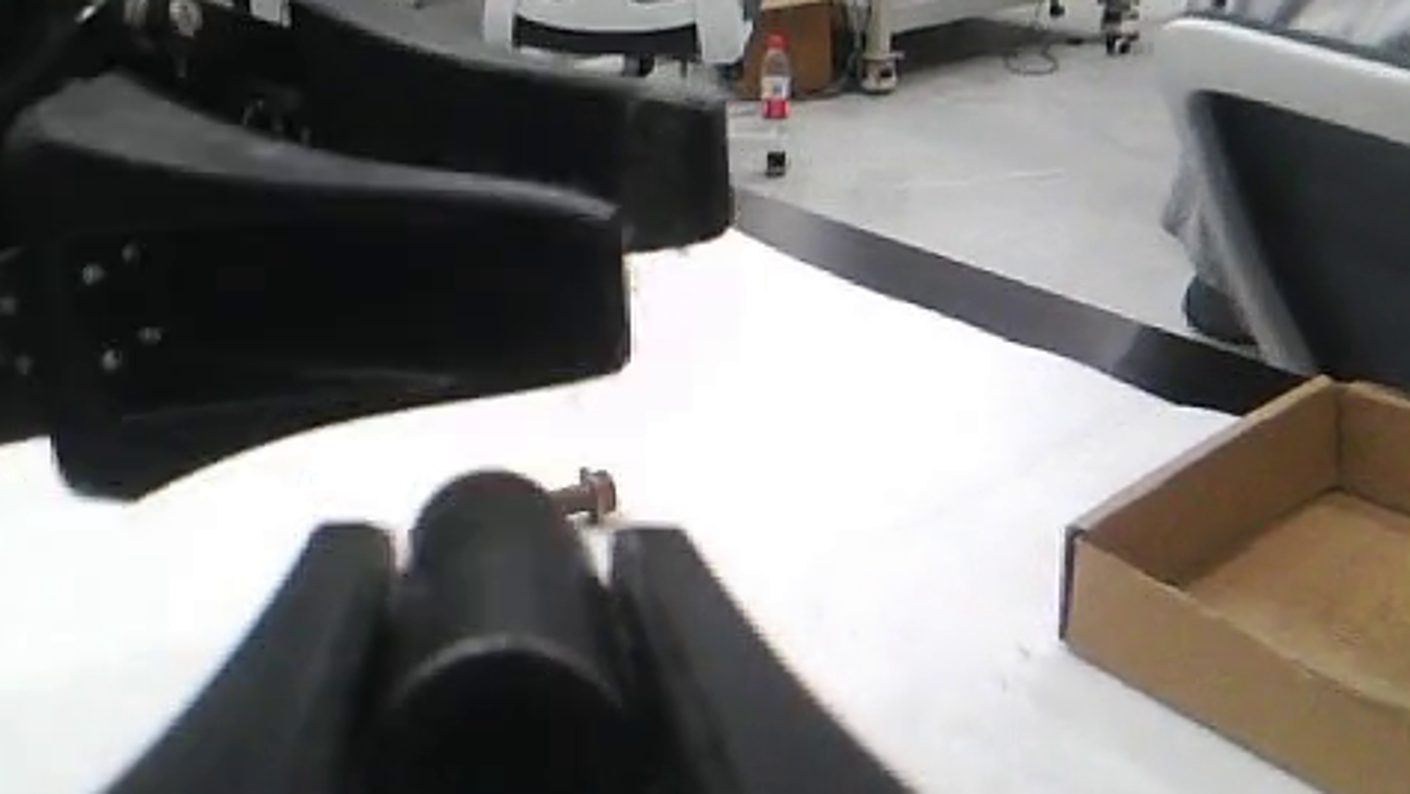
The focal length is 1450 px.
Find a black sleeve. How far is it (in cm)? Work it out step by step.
Position in the image: (498, 721)
Edge pixels: (376, 691), (629, 691)
Apparent size = 629 - 376 = 253 px
True size ~ 1.6 cm
Distance from the camera = focal length * true size / apparent size = 1450 * 1.6 / 253 = 9.2 cm
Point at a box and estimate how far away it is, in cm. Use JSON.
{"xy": [1277, 575], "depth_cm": 46.8}
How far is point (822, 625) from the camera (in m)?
0.46
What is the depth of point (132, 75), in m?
0.23
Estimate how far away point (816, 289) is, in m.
0.70
